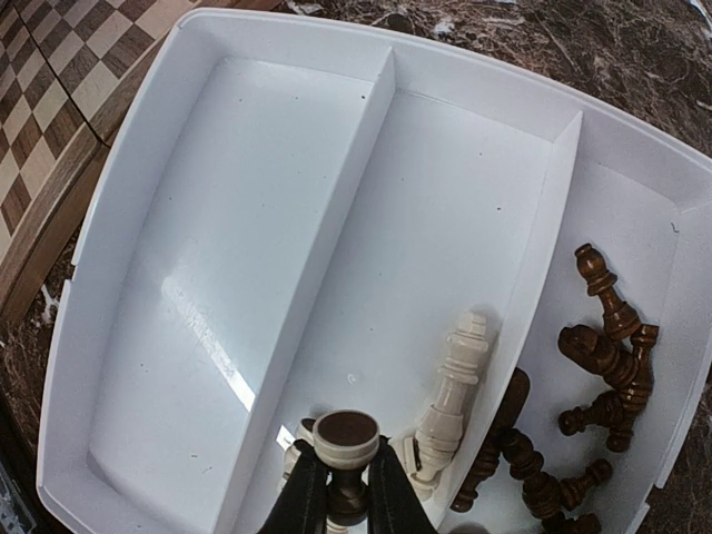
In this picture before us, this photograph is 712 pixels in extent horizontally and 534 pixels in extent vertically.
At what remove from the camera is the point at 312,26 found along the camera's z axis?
135 mm

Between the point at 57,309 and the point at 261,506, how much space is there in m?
0.168

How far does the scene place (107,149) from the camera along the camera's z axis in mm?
170

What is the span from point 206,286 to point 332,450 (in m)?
0.115

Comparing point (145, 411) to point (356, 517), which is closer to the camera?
point (356, 517)

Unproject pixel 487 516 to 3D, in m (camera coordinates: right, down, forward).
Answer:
(0.064, 0.112, 0.139)

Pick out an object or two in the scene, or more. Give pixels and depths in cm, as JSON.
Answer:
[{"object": "white tray", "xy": [223, 223], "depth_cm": 17.1}]

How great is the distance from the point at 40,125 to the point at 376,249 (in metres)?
0.222

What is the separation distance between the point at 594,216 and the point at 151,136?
0.686 feet

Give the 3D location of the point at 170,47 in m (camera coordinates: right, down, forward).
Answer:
(-0.081, -0.103, 0.144)

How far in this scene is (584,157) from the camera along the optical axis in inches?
5.82

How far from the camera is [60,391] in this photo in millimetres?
146

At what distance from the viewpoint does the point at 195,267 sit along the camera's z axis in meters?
0.171

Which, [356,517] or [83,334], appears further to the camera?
[83,334]

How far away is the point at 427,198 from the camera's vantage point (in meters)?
0.158

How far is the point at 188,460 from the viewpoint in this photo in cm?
16.4

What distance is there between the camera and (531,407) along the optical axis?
142mm

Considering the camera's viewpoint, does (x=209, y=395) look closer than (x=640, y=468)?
No
